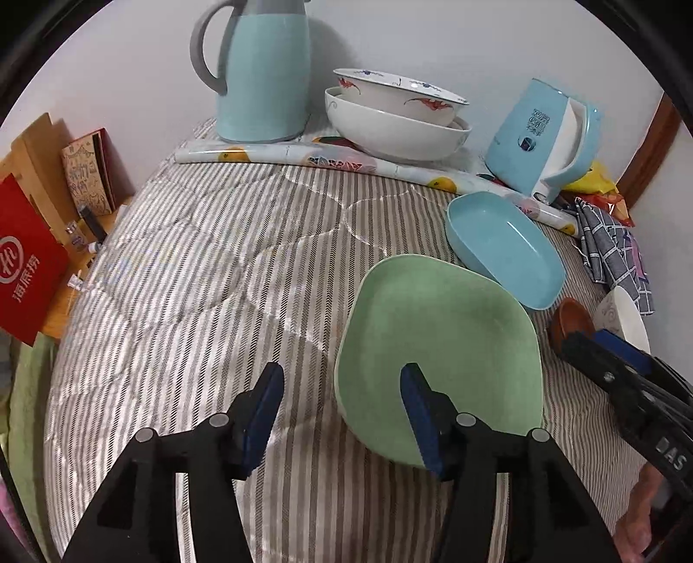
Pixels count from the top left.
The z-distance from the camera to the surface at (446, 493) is 131 millimetres.
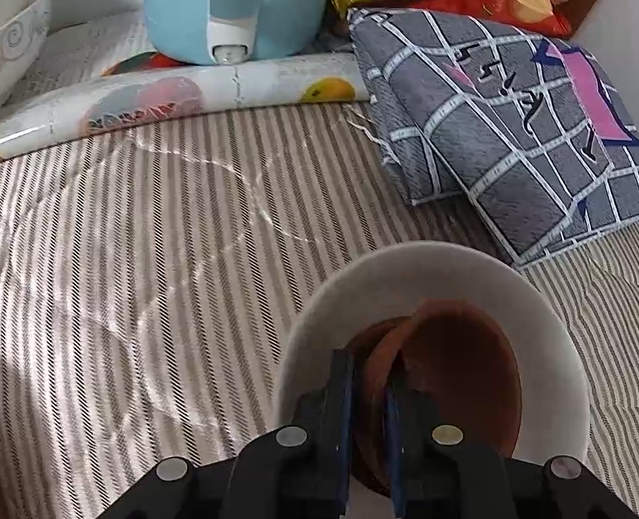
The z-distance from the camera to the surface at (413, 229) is 215 millimetres.
